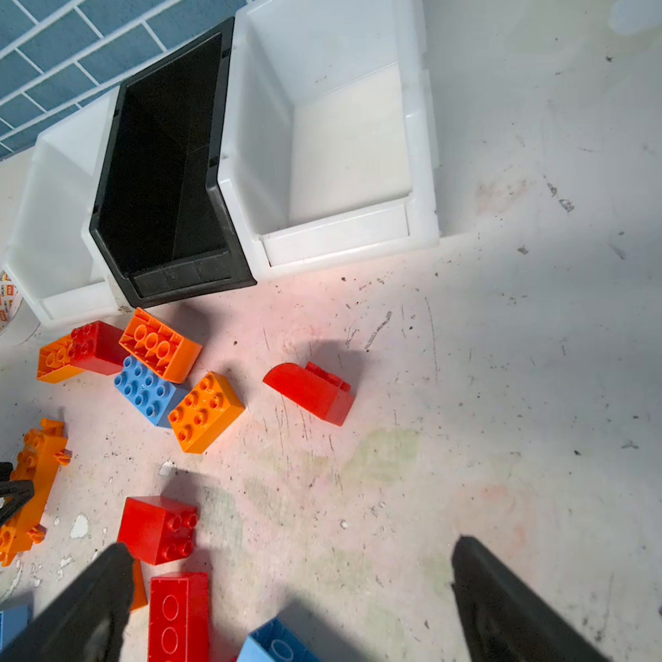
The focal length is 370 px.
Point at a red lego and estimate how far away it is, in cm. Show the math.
Position in the image: (158, 525)
Edges: (121, 522), (192, 538)
Span in pixels = √((192 - 121)² + (538 - 522)²) = 73 px
Actual span ≈ 4.9 cm
Distance = focal length · actual span / span in pixels = 370 · 4.9 / 73 = 24.8 cm
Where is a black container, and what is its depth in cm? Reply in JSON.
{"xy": [161, 226], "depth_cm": 34.1}
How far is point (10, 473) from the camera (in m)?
0.34
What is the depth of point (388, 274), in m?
0.25
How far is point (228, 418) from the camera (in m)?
0.27
